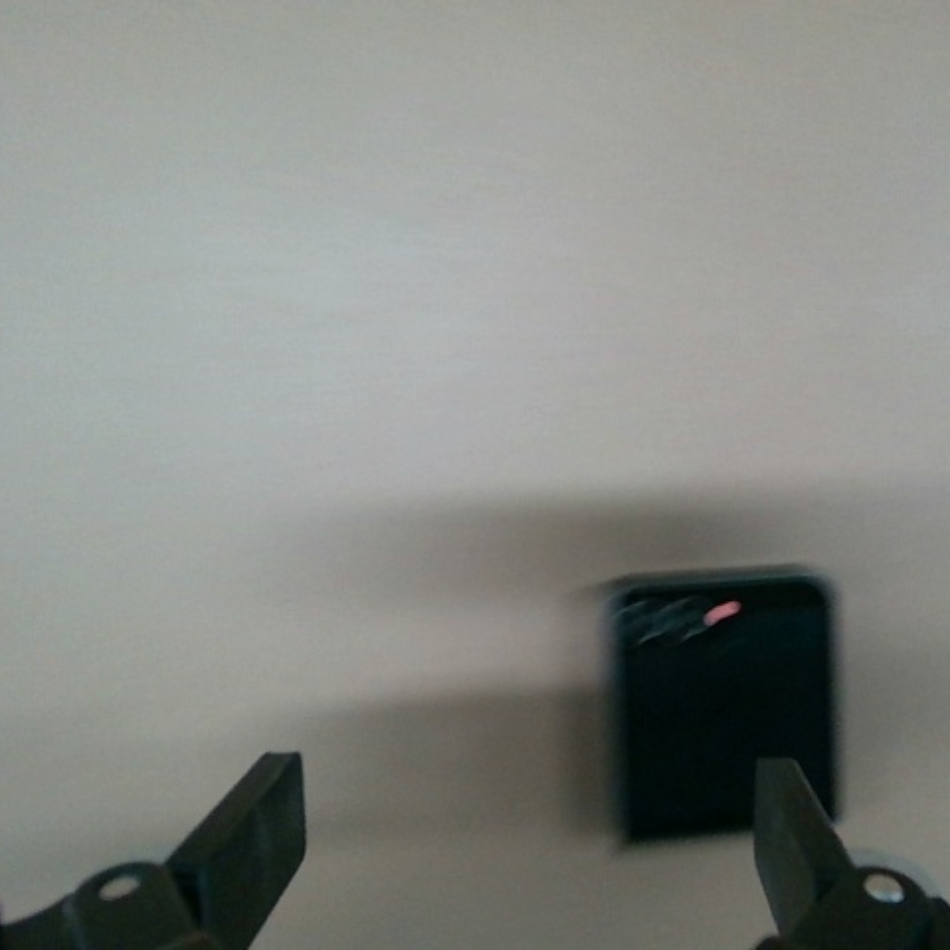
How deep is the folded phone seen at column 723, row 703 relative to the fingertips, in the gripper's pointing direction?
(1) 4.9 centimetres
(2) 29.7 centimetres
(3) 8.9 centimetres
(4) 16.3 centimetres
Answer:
1
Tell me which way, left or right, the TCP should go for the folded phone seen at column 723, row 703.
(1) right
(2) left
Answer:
1
